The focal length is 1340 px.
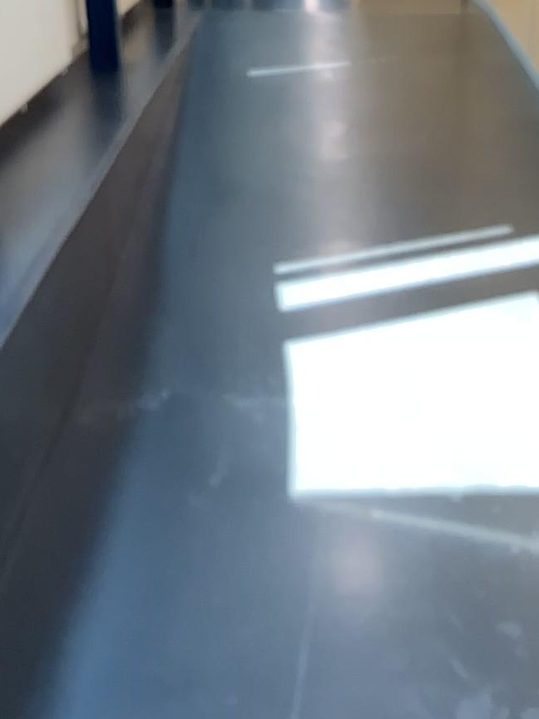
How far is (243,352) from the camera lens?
14.1ft

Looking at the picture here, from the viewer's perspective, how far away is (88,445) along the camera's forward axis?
3.68 meters

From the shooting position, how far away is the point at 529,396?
393cm

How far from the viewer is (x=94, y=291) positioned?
14.6 feet

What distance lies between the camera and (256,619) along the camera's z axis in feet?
9.32

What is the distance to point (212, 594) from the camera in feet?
9.66

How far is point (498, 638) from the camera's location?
2.74 m
